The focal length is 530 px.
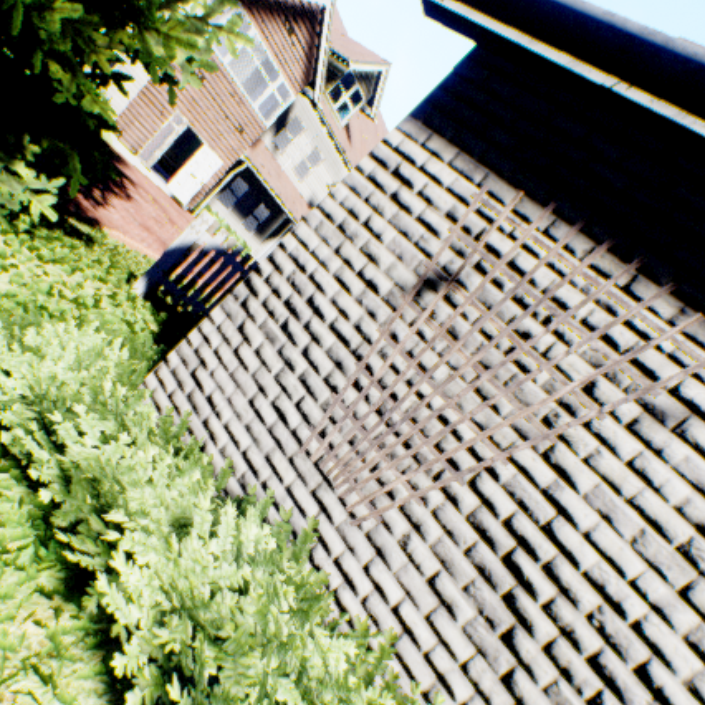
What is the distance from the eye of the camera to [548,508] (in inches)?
99.9

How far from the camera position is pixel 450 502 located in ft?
8.85

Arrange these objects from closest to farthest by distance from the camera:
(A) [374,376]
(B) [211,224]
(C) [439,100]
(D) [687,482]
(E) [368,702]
(E) [368,702], (D) [687,482], (A) [374,376], (C) [439,100], (B) [211,224]

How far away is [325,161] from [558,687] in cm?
2712

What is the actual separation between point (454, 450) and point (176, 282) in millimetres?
5467

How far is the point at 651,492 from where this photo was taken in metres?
2.43

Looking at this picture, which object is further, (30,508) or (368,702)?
(30,508)

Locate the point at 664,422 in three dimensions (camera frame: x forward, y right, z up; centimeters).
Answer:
(252, 136, -33)

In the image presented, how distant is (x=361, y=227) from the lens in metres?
3.54

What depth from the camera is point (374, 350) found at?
315 centimetres

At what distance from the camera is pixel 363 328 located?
10.7 feet

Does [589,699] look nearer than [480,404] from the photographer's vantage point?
Yes

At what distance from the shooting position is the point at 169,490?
2639 mm

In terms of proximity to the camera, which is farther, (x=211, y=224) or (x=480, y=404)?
(x=211, y=224)

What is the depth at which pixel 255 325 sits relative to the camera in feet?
11.7

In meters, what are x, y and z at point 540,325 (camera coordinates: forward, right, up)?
(2.89, 0.94, 0.12)

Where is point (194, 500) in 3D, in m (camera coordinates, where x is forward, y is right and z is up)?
(2.64, -0.84, -0.79)

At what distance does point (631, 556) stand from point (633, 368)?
860 mm

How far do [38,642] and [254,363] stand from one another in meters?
1.99

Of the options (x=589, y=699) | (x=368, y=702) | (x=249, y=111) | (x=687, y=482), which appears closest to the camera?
(x=368, y=702)

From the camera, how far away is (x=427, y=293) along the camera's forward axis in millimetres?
3191

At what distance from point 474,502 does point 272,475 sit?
3.87 feet

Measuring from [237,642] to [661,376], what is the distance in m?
2.22
